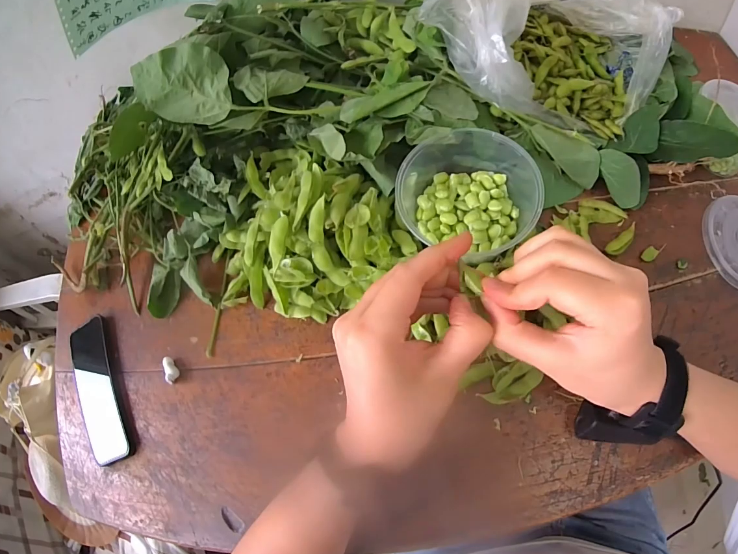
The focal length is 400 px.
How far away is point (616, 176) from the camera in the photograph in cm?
31.3

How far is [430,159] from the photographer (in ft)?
1.231

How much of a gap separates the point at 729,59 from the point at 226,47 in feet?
2.430

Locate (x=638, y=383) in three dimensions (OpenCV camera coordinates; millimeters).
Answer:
(147, 66, 183)

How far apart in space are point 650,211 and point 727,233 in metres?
0.099

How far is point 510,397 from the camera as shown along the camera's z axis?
293mm

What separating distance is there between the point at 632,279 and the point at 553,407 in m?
0.157

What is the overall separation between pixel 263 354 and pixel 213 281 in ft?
0.302

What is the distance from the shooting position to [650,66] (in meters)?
0.307

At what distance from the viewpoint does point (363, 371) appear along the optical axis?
0.203 metres

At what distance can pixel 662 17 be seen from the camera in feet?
0.899

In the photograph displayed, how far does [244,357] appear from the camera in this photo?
0.355 m

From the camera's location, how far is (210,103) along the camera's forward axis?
1.041ft

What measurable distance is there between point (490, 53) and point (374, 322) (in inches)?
8.83

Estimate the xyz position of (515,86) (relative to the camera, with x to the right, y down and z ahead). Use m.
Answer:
(0.117, -0.161, 0.292)

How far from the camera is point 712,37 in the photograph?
0.394 meters

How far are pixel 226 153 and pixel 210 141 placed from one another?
0.051 meters

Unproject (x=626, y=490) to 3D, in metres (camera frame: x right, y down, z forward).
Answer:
(0.199, 0.194, 0.254)
